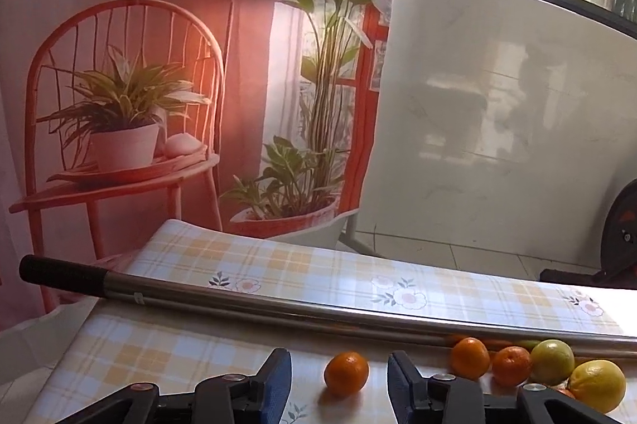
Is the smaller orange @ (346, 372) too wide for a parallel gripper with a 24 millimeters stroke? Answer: yep
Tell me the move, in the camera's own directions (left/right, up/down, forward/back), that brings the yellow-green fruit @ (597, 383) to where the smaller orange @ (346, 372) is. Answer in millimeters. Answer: left: 232 millimeters, up: 22 millimeters, forward: 11 millimeters
